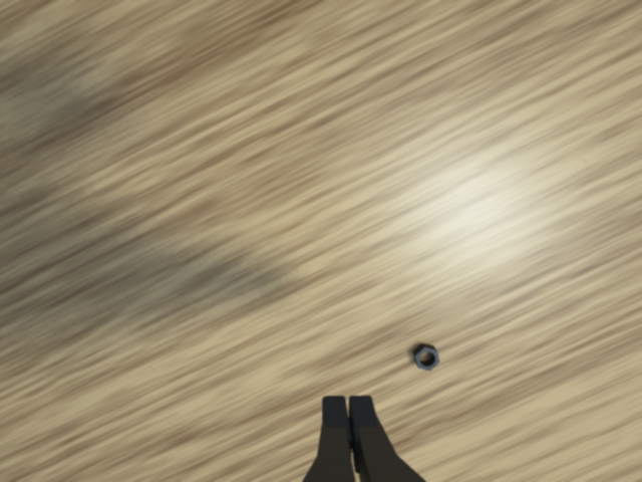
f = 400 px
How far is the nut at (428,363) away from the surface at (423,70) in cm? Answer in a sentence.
In the real scene, the nut at (428,363) and the surface at (423,70) are separated by 16.0 cm, point to point.
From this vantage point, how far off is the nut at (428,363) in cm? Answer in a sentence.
The z-distance from the camera to the nut at (428,363) is 23.1 cm.
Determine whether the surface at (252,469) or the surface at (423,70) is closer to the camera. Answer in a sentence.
Checking the surface at (252,469) against the surface at (423,70), the one with less depth is the surface at (423,70).
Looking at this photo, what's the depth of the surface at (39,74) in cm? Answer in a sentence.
The z-distance from the camera to the surface at (39,74) is 20.3 cm.
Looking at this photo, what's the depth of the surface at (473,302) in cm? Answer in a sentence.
From the viewpoint of this photo, the surface at (473,302) is 22.9 cm away.
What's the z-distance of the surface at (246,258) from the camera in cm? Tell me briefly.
The depth at the surface at (246,258) is 22.1 cm.
